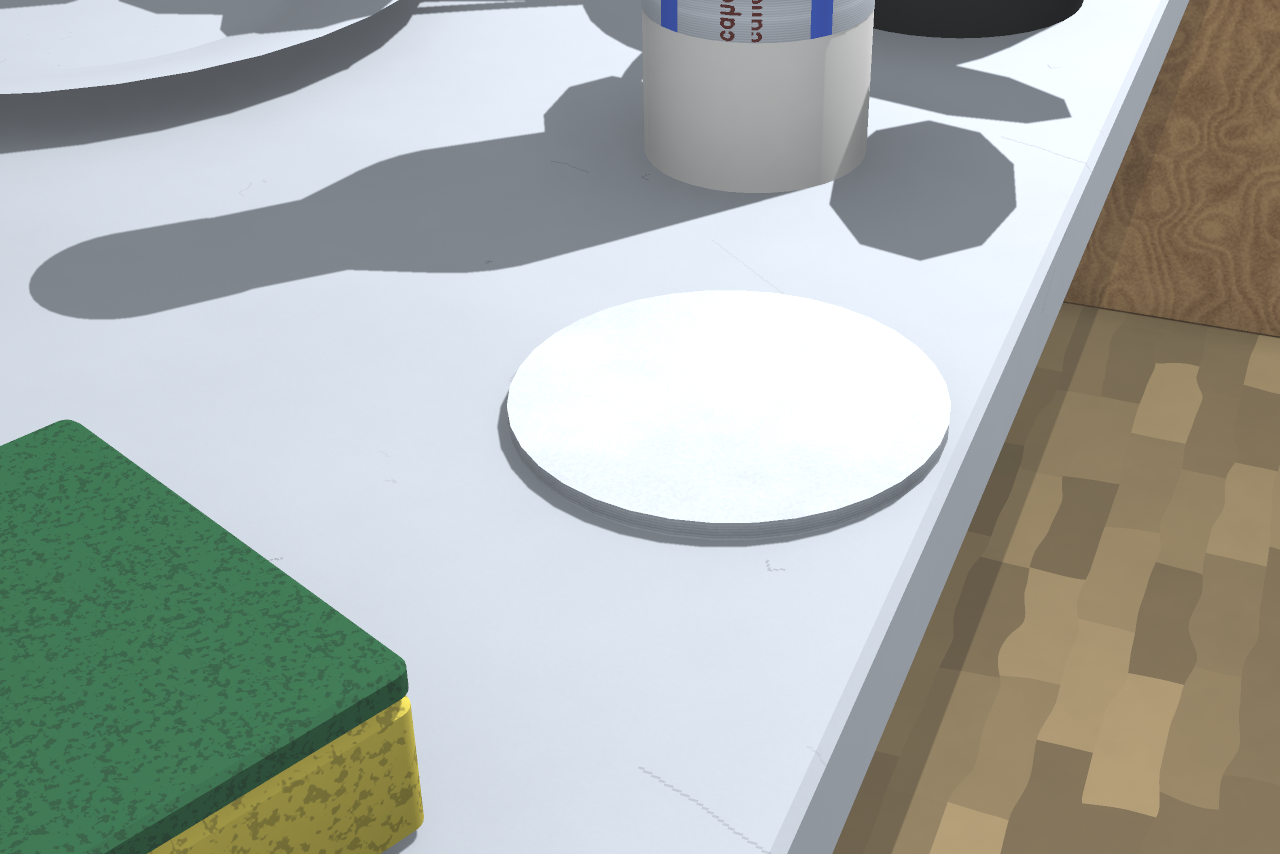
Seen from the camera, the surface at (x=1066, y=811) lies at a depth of 48 inches.
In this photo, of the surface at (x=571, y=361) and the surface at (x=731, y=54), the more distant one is the surface at (x=731, y=54).
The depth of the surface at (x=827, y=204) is 17 inches.
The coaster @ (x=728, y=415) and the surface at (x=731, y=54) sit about 5 inches from each other.
